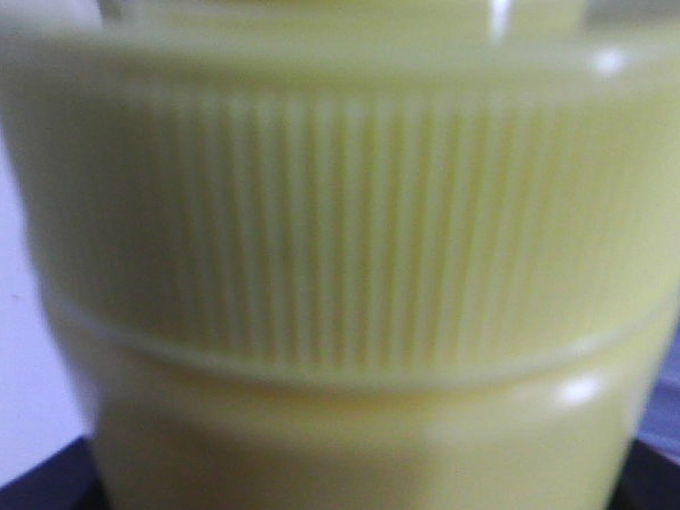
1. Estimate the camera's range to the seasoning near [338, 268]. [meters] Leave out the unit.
0.057
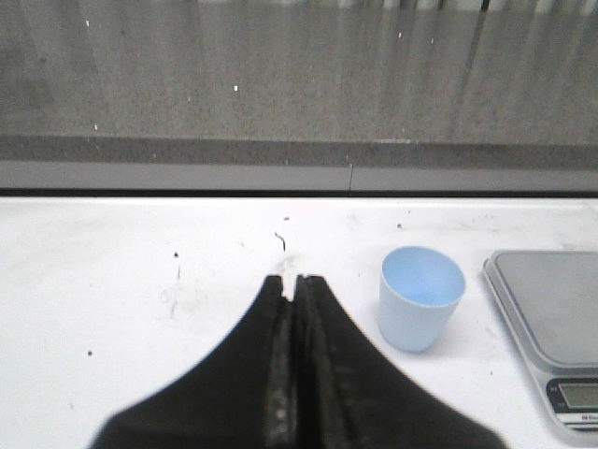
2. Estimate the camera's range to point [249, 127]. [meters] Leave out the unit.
0.594
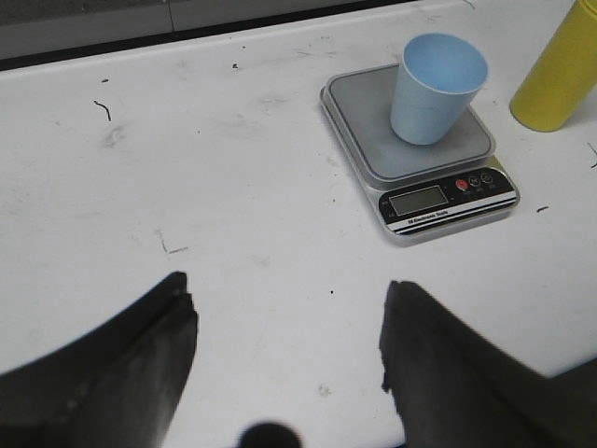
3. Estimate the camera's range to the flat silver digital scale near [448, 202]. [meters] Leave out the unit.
0.439
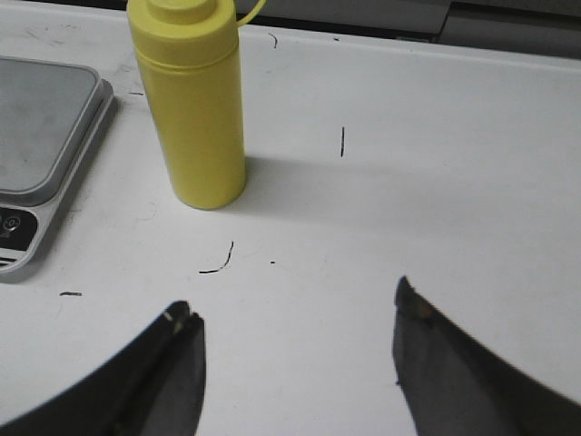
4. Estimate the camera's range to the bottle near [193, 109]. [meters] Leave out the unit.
0.281
